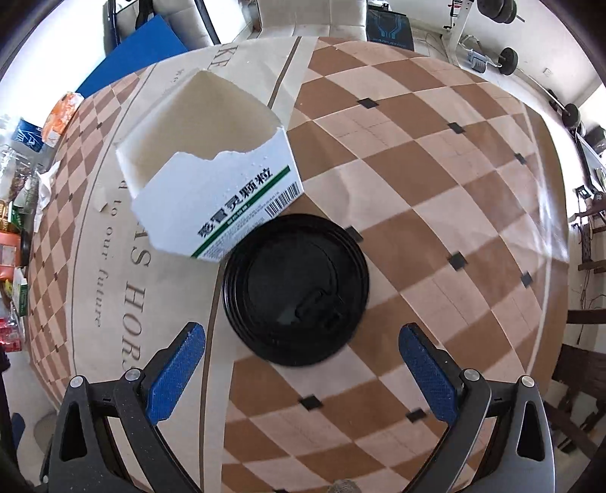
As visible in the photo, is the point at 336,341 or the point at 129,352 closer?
the point at 336,341

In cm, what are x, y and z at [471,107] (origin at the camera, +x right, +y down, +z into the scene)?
(16.2, -14.3, 14.4)

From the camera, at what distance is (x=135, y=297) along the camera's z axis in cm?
16.6

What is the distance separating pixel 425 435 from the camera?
12.7cm

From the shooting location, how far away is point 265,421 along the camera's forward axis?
14.4cm

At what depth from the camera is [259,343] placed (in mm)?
145

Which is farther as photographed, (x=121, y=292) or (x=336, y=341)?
(x=121, y=292)

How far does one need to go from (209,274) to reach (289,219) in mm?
69

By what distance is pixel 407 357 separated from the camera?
97 millimetres

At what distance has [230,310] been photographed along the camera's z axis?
0.15 meters

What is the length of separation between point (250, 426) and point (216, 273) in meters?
0.12

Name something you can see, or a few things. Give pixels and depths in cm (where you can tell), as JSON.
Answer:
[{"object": "torn white-and-green carton", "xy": [212, 182]}, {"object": "black plastic lid", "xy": [295, 290], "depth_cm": 14.6}, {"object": "table", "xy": [436, 197], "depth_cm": 14.3}]

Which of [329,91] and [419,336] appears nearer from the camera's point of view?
[419,336]

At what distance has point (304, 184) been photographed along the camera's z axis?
6.09 inches

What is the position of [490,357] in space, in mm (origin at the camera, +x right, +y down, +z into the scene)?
(148, 79, 126)

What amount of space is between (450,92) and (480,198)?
0.11 meters

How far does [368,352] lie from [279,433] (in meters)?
0.10

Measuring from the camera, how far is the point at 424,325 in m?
0.14
